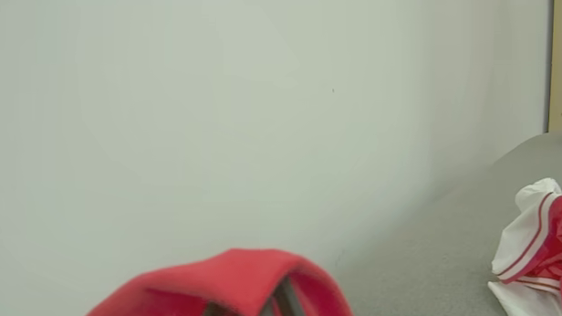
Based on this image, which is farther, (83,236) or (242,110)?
(242,110)

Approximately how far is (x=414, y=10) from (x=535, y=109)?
3.128 ft

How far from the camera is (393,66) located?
3.848ft

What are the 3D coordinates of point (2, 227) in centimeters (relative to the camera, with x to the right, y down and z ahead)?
(-39.0, 9.7, 59.7)

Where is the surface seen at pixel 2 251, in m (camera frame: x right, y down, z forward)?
(-0.393, 0.131, 0.598)

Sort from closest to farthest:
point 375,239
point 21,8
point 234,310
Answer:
point 234,310
point 21,8
point 375,239

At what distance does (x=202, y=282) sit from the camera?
10.1 cm

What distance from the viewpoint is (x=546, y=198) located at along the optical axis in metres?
0.55

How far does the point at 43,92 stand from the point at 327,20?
0.60 m

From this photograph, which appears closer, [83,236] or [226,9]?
[83,236]

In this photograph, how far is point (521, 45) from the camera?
1693 millimetres

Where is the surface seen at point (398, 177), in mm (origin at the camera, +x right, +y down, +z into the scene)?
(321, 58, 1251)

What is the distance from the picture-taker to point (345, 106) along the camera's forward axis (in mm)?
1064

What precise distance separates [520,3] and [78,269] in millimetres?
1659

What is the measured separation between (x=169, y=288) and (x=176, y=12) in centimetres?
71.8

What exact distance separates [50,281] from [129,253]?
0.13 meters

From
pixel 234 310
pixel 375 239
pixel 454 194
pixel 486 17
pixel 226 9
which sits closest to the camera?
pixel 234 310

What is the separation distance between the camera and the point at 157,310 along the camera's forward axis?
108 millimetres

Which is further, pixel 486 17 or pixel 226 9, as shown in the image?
pixel 486 17

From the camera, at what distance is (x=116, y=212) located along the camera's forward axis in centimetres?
71.0

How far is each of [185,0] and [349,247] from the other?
2.285ft

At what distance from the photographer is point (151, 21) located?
0.73 m

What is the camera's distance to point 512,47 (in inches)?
64.60
